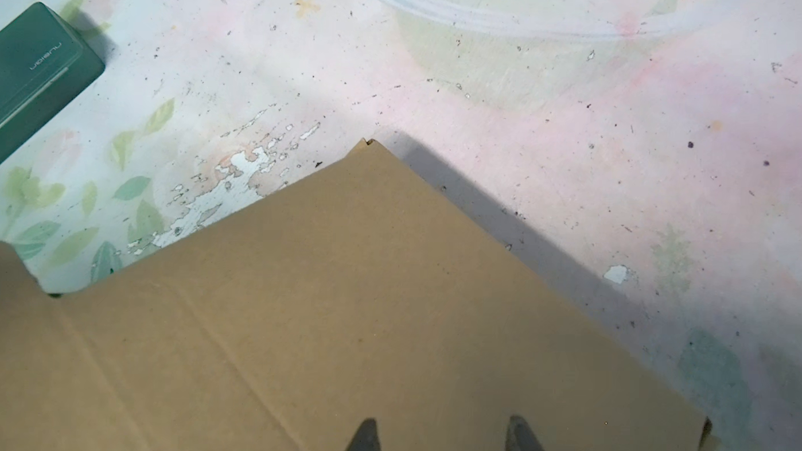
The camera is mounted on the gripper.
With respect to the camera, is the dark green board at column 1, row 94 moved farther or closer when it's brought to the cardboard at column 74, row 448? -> closer
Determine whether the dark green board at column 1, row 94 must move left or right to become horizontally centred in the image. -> right
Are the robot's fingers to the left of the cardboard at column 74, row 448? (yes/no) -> no
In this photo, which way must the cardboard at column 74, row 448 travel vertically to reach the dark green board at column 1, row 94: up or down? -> up
